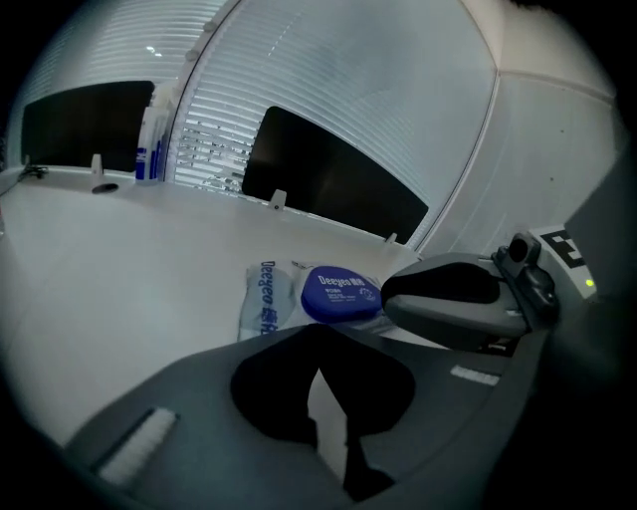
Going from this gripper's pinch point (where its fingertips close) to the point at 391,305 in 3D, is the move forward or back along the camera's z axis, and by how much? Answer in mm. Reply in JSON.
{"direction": "back", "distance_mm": 25}

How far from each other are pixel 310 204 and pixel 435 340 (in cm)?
43.0

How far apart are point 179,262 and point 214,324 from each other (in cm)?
9.0

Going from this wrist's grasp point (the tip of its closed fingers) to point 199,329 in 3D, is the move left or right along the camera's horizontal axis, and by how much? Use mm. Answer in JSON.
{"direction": "left", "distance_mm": 107}

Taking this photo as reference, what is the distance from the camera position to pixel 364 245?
46.5 centimetres

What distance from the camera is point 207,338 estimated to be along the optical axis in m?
0.098

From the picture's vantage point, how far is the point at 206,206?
26.4cm

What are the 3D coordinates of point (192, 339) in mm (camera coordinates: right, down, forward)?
(-101, 69, 90)

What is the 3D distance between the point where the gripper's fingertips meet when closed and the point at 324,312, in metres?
0.013

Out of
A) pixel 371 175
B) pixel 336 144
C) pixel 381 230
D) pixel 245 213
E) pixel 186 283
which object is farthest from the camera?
pixel 381 230

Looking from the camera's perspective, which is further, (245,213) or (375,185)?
(375,185)

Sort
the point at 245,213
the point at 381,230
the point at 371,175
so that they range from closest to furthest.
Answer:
the point at 245,213 → the point at 371,175 → the point at 381,230

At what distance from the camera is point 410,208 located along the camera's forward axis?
585mm

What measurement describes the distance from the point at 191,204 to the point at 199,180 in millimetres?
138

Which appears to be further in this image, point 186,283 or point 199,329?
point 186,283

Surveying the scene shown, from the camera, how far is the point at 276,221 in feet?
1.115

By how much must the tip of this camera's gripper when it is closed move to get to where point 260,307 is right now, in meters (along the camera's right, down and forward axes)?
(-0.057, -0.007, 0.010)

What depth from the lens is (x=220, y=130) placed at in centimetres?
27.6

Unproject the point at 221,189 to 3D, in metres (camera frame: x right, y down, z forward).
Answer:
(-0.266, -0.175, 0.355)

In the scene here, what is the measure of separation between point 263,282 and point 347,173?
0.407 m

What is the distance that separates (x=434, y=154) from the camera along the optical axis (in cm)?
48.1

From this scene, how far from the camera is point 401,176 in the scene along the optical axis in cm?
50.0

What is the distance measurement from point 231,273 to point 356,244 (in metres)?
0.354

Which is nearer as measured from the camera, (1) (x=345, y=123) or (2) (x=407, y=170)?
(1) (x=345, y=123)

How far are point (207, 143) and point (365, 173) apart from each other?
18.04 inches

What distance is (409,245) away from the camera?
75.5cm

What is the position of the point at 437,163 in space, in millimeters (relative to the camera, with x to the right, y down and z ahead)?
(538, -404, 513)
